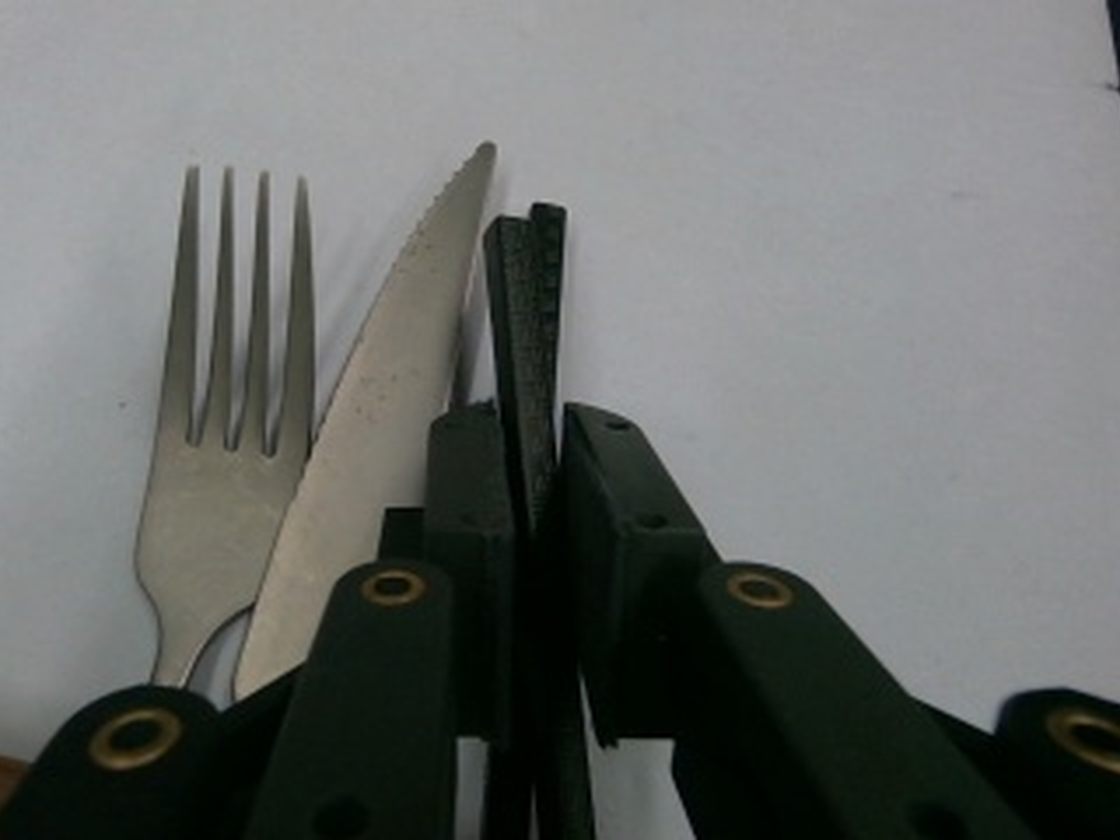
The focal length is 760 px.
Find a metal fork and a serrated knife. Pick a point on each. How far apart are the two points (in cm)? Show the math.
Metal fork: at (222, 481), depth ~ 11.2 cm
Serrated knife: at (365, 463), depth ~ 11.1 cm
Difference in the image plane ~ 2.1 cm
Depth difference = 11.2 - 11.1 = 0.1 cm
Distance = sqrt(difference in the image plane**2 + depth difference**2) = sqrt(2.1**2 + 0.1**2) = 2.1 cm
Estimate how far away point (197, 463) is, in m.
0.11
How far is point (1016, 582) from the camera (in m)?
0.11
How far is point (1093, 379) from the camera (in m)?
0.12
